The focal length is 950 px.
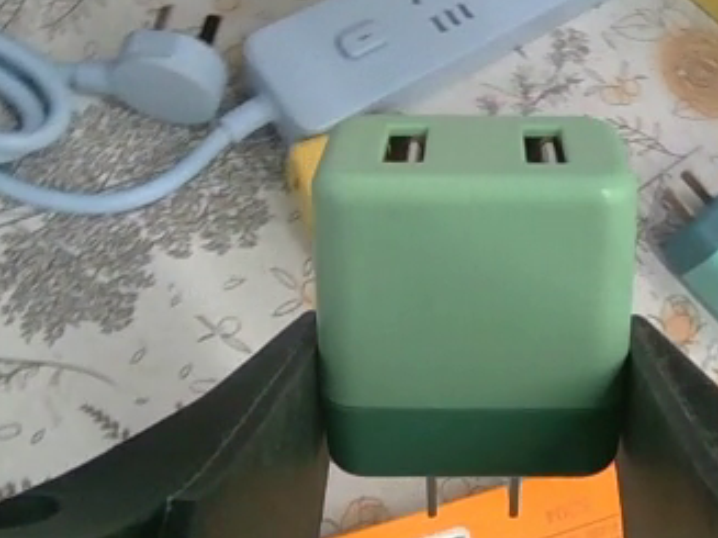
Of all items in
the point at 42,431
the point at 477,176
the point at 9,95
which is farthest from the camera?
the point at 9,95

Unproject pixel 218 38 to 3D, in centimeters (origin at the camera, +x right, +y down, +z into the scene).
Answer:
(-5.2, -8.7, 36.2)

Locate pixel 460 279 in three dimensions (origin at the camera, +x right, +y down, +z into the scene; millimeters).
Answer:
(13, 1, 115)

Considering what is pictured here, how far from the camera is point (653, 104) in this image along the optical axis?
1.252 feet

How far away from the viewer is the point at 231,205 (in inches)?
13.36

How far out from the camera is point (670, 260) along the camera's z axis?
0.35 m

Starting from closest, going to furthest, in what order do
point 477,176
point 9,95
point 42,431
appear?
point 477,176 < point 42,431 < point 9,95

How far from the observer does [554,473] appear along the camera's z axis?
0.13m

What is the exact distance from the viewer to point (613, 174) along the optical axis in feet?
0.36

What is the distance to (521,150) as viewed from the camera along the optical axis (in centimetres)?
11.5

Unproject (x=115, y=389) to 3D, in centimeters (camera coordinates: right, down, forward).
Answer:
(-7.5, 3.7, 31.3)

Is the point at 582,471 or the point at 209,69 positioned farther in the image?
the point at 209,69

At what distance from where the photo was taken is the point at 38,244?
325 mm

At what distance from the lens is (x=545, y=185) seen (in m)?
0.11

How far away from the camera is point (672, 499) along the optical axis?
9.7cm

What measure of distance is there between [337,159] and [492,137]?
0.066 feet

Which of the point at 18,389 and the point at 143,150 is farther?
the point at 143,150

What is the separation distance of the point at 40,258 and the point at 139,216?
0.03 meters

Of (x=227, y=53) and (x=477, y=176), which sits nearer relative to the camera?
(x=477, y=176)

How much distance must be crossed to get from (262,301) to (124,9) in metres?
0.12

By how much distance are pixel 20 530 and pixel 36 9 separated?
31.7 cm

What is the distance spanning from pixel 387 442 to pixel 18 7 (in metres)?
0.28

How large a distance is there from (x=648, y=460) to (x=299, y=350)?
4.7cm
